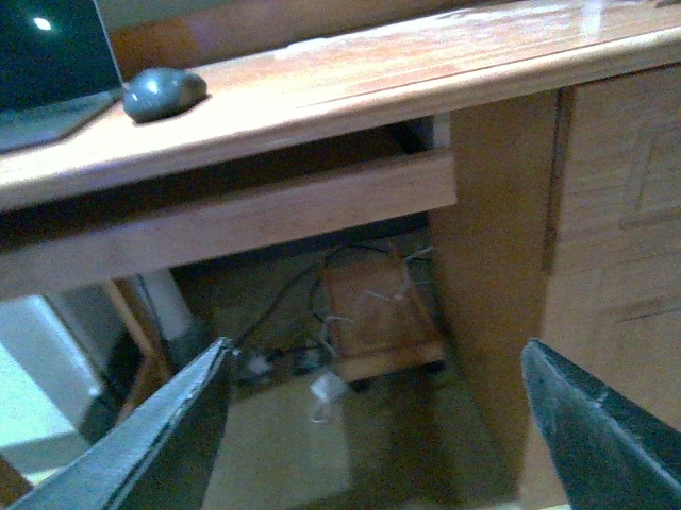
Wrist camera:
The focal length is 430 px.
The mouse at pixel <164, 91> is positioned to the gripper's left.
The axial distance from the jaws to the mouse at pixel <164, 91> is 13 inches.
